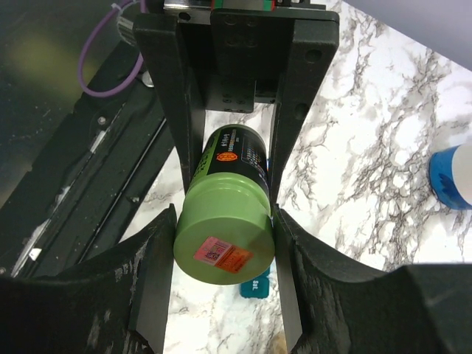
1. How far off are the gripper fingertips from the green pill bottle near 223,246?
roughly 1.9 cm
